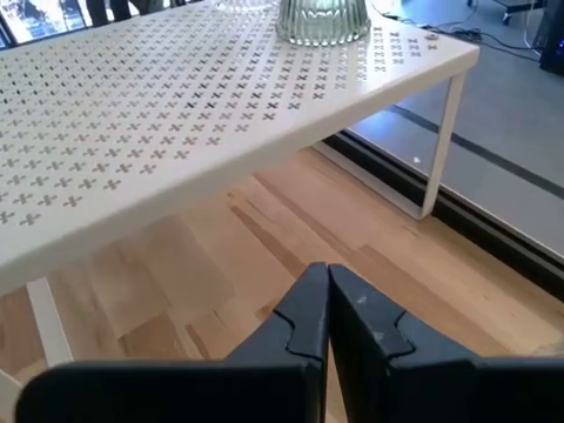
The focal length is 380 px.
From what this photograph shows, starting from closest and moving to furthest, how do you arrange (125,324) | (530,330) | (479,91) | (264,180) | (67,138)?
(67,138) → (530,330) → (125,324) → (264,180) → (479,91)

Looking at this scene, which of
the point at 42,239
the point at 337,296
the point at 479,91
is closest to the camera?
the point at 337,296

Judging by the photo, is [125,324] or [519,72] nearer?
[125,324]

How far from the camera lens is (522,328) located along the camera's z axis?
260 millimetres

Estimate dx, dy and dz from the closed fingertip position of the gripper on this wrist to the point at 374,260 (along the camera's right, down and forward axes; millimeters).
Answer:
(63, 22, 206)

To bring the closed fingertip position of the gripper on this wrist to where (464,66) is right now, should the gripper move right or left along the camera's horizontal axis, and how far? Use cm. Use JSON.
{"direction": "right", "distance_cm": 10.4}

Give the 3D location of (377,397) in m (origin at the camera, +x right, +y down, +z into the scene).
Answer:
(0.016, 0.031, 0.062)

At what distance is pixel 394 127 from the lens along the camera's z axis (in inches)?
77.36

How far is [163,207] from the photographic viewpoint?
16.3 cm

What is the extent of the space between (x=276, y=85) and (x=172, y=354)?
19.5cm

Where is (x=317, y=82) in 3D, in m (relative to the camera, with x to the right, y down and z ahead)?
(0.021, -0.074, 0.218)

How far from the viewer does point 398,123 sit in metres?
1.980

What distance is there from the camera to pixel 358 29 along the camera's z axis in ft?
0.853

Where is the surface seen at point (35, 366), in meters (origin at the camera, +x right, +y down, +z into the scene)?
(-0.172, 0.108, 0.269)

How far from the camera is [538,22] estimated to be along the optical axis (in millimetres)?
2733

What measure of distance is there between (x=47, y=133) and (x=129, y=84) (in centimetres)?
5.9

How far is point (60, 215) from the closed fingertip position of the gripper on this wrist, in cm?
11.1

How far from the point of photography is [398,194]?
14.43 inches

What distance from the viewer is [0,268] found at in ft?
0.447

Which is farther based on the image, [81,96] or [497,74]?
[497,74]

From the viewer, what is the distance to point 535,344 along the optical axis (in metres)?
0.251

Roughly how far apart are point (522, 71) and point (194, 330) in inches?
109.04

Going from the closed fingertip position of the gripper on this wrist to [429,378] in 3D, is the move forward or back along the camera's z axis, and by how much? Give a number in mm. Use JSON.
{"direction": "back", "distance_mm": 65}

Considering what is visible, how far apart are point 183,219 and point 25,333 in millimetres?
152

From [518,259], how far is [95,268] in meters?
0.349

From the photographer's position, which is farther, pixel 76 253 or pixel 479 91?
pixel 479 91

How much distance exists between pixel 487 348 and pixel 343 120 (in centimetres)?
18.5
